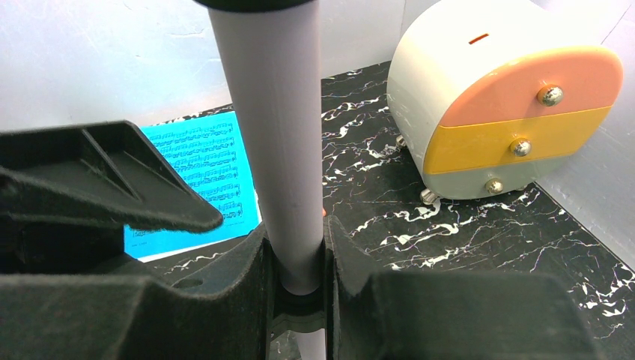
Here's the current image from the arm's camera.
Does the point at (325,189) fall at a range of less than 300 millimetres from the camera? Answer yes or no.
no
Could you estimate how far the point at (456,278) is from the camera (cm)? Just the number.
3.4
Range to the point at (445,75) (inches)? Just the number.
14.3
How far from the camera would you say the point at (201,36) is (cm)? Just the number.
58.7
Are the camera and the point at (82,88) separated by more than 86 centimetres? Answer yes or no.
no
